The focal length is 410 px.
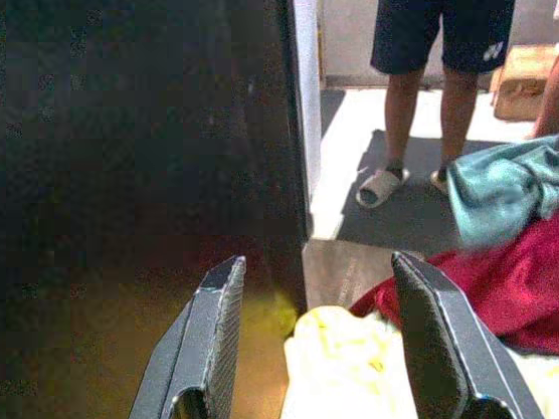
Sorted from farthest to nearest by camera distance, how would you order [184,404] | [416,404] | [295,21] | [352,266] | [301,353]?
[352,266] → [295,21] → [301,353] → [416,404] → [184,404]

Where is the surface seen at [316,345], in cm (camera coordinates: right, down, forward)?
(4.0, 15.0, 44.9)

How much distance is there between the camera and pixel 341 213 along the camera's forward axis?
1437 millimetres

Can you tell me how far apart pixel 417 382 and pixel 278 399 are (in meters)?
0.346

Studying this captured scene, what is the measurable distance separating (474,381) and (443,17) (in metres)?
1.297

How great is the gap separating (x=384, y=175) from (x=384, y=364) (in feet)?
3.811

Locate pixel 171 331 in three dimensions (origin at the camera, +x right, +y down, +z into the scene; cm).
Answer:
(-2.1, 2.4, 7.9)

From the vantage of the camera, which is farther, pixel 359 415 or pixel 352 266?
pixel 352 266

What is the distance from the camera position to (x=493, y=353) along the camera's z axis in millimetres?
72

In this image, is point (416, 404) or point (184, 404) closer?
point (184, 404)

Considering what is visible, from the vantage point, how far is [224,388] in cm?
8.1

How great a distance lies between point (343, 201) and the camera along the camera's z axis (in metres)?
1.491

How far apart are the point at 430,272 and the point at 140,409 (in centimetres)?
6.7

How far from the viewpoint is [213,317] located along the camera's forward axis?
7.9 centimetres

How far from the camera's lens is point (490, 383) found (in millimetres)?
67

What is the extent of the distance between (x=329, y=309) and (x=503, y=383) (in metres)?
0.424

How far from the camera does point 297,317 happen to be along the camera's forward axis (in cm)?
51.5

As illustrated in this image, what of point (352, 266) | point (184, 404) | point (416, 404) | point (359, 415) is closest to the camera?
point (184, 404)

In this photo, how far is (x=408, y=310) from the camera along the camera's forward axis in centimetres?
9.7

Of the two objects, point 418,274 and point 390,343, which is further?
point 390,343

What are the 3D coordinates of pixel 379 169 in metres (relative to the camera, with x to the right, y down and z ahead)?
(0.361, -0.144, 1.502)

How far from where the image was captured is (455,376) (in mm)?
69
